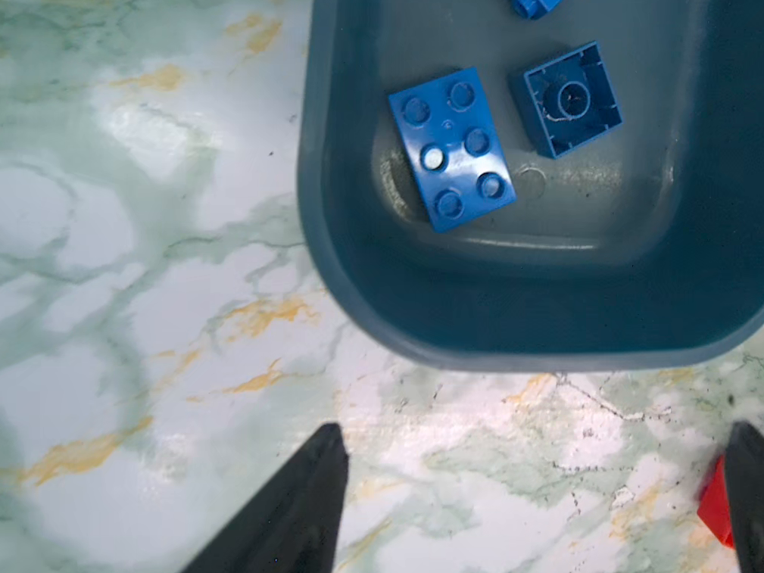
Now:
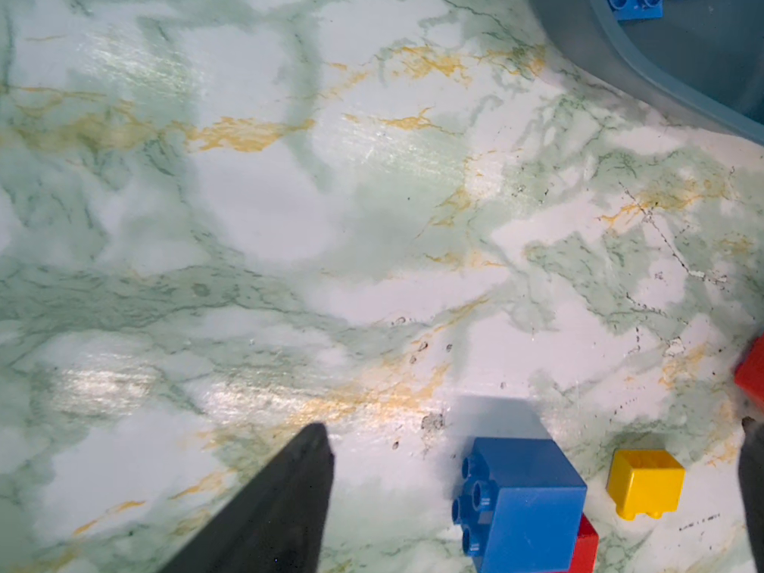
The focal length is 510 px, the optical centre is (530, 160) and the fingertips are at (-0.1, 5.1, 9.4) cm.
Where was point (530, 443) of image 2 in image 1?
out of view
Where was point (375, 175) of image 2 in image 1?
[234, 445]
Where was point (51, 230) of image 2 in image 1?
out of view
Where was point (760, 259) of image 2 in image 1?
[709, 376]
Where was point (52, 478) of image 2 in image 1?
out of view
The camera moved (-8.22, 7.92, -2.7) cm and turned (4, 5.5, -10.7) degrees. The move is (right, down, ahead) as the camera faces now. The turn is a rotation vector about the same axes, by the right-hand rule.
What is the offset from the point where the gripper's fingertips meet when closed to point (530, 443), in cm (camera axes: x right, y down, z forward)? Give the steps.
In image 1: out of view, so can't triangulate
Depth ≈ 22.3 cm
Right of the camera ≈ 0.0 cm
Down from the camera ≈ 11.7 cm
From the fingertips = (right, down, depth) - fingertips = (0.0, 11.7, 22.3) - (-0.1, 5.1, 9.4) = (0.1, 6.6, 12.9) cm
Is that point where the fingertips would close? no
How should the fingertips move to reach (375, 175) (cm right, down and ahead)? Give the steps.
In image 1: (234, 445)
Lens distortion: small
Corrected for the turn = (234, 445) rotated by (-4, -5.5, 10.7) degrees = (92, 443)
Parallax in x = 92 - 375 = -283 px
Pixels from centre = 92 - 530 = -438 px
Depth = (focal length × move right - pixels from centre × move ahead) / parallax = (510 × (-8.22) - (-438) × (-2.7)) / (-283) = (-4192.2 - 1182.6) / (-283) = -5374.8 / (-283) = 19.0 cm
Right of the camera = (x - centre x) × depth / focal length = (375 - 530) × 19.0 / 510 = -5.8 cm
Down from the camera = (y - centre y) × depth / focal length = (175 - 160) × 19.0 / 510 = 0.6 cm
From the fingertips = (right, down, depth) - fingertips = (-5.8, 0.6, 19.0) - (-0.1, 5.1, 9.4) = (-5.7, -4.5, 9.6) cm
Is that point where the fingertips would close? no
